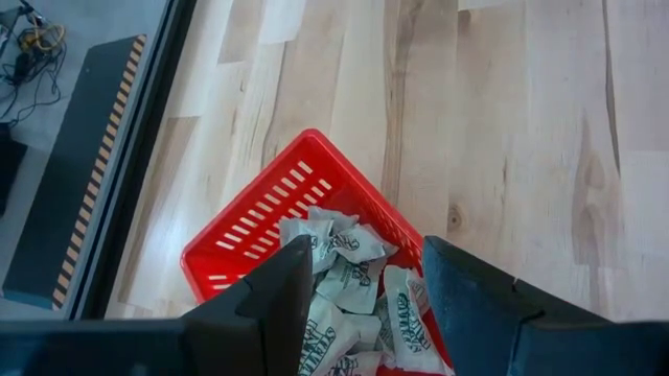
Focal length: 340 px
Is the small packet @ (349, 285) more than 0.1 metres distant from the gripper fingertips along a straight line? nope
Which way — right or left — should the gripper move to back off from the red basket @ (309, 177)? right
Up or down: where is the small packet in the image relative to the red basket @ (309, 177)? down
